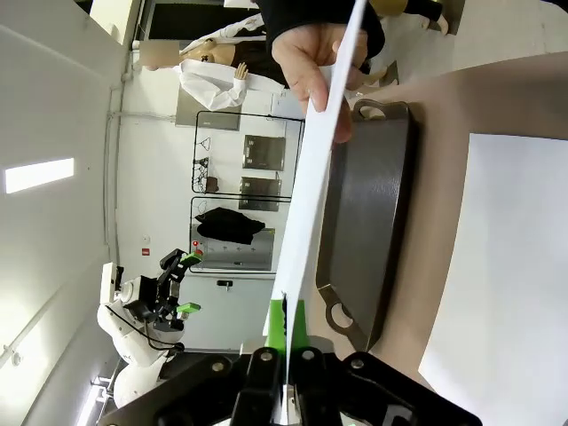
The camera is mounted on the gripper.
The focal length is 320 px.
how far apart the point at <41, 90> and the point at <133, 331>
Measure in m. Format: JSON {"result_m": 2.54}
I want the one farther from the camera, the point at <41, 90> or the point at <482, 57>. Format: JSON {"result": "point at <41, 90>"}
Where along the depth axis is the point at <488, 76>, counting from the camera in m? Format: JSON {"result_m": 0.26}
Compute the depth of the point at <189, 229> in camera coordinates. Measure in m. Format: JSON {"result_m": 4.31}
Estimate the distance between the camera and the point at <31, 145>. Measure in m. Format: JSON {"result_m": 1.97}
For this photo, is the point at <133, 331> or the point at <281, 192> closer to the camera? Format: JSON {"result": "point at <133, 331>"}
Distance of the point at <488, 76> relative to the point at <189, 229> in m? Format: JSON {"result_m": 4.34}
